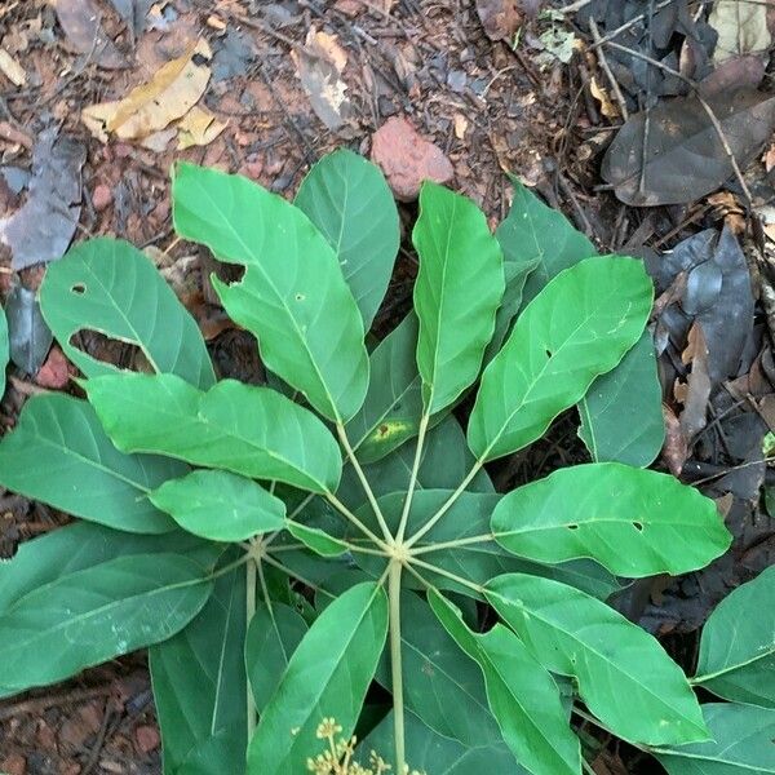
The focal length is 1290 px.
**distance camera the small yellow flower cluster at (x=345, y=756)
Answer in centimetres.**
The estimated depth of the small yellow flower cluster at (x=345, y=756) from the camera is 62.0 cm.

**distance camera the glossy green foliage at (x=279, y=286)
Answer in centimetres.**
The estimated depth of the glossy green foliage at (x=279, y=286) from the camera is 65.3 cm.

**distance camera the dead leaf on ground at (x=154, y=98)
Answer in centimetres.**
The estimated depth of the dead leaf on ground at (x=154, y=98) from the camera is 71.3 cm.

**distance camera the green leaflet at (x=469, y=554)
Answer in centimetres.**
The estimated depth of the green leaflet at (x=469, y=554) from the camera is 69.4 cm.

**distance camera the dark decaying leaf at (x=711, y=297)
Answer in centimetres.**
The estimated depth of the dark decaying leaf at (x=711, y=297) from the camera is 81.1 cm.

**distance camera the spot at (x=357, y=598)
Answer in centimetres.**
The estimated depth of the spot at (x=357, y=598) from the camera is 64.9 cm.

